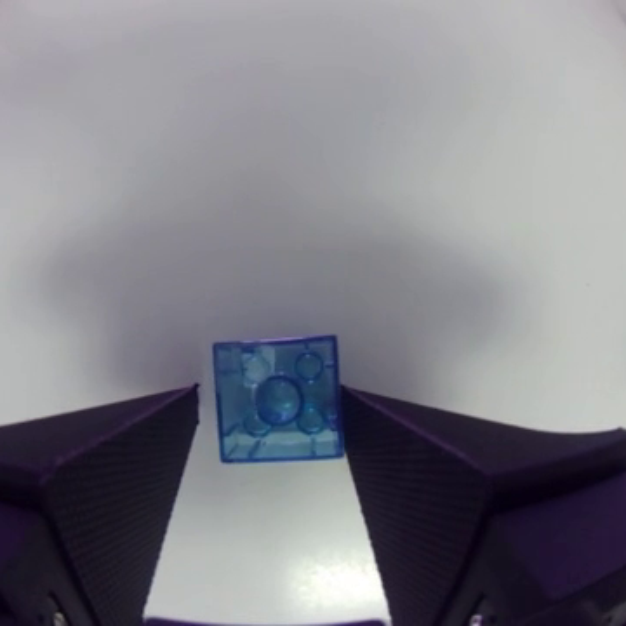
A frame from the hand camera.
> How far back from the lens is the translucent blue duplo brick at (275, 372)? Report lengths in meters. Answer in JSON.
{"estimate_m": 0.10}
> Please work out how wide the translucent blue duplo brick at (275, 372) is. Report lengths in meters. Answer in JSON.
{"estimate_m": 0.03}
